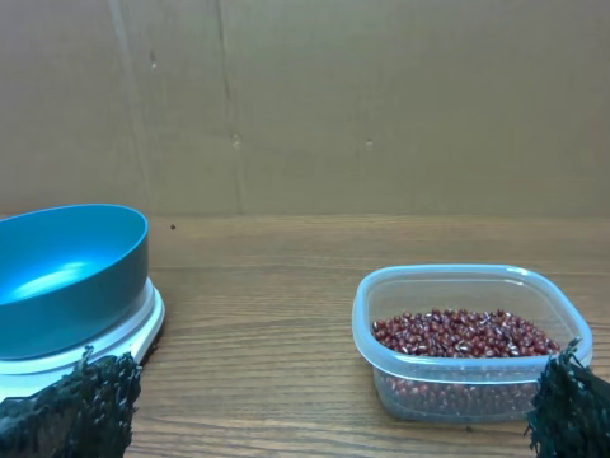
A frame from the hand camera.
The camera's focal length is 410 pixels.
The tub at x=376, y=350 - right of the hand or not? (Y/N)
Y
Which way to the scale at x=135, y=332 from the tool tip, left or right?
left
Tell me the along-axis distance from the gripper's tips to the scale at x=135, y=332. Use inches.
8.3
